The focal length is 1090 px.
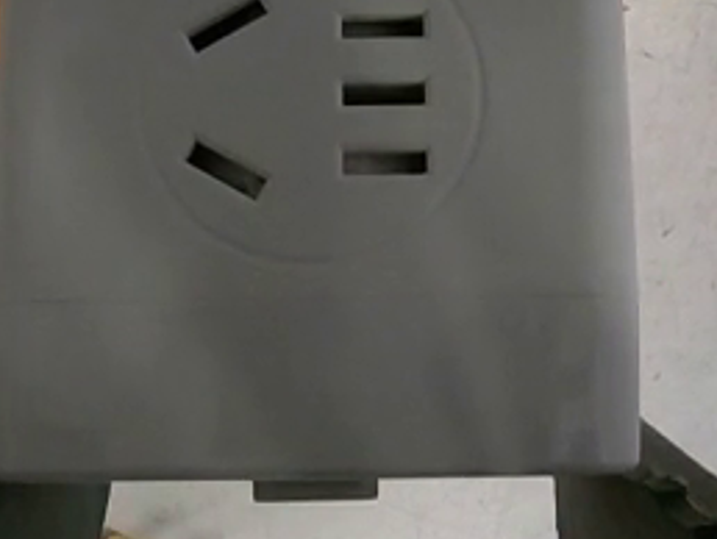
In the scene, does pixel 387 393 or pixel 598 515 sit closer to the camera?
pixel 387 393

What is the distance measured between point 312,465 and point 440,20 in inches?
1.61

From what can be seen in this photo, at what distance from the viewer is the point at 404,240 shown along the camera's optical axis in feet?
0.312

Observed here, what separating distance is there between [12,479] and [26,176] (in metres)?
0.027

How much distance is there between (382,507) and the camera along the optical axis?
27.9cm

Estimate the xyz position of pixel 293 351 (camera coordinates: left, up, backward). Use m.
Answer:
(0.006, -0.007, -0.094)

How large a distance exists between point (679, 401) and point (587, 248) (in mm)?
193

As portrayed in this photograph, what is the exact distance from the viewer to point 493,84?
97 millimetres

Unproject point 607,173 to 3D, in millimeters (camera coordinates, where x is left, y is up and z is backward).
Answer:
(-22, 8, -96)

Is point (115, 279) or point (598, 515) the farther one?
point (598, 515)

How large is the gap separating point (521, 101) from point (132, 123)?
0.114 ft

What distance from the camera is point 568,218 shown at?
3.74 inches

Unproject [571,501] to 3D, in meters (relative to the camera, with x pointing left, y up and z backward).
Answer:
(-0.026, -0.029, -0.134)

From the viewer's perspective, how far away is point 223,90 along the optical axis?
0.320ft

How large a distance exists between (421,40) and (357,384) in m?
0.031

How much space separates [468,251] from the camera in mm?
95

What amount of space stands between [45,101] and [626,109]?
0.172 ft

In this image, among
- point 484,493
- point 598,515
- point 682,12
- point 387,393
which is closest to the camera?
point 387,393

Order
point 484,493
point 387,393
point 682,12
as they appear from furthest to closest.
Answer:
point 484,493 > point 682,12 > point 387,393

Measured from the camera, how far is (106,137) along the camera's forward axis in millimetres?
97

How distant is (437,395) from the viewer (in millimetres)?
93

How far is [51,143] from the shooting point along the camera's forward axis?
0.098m
